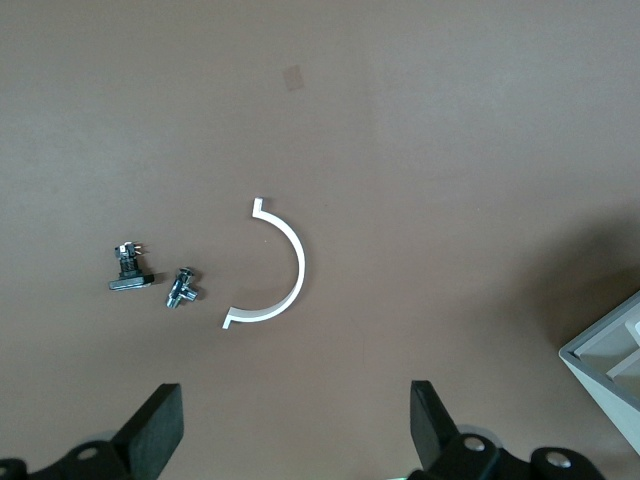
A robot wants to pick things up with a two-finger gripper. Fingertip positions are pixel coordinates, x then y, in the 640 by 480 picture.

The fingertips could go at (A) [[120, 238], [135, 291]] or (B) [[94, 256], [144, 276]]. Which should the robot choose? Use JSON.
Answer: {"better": "A", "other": "finger_hits_object"}

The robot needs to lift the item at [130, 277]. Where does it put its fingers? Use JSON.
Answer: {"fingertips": [[118, 237], [144, 291]]}

